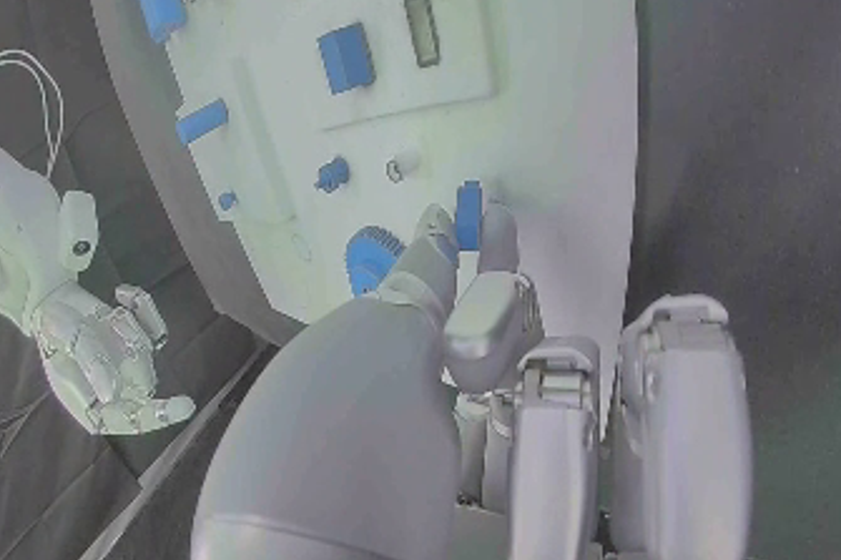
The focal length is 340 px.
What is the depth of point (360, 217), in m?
0.21
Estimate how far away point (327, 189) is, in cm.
19.0
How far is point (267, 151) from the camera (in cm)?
22.2
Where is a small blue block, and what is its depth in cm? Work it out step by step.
Location: (347, 53)
Endpoints: (340, 30), (354, 86)
Apparent size = sqrt((354 - 340)**2 + (86 - 30)**2) = 58 px
Physical size ~ 2.1 cm
Distance = focal length * physical size / apparent size = 340 * 2.1 / 58 = 12.3 cm
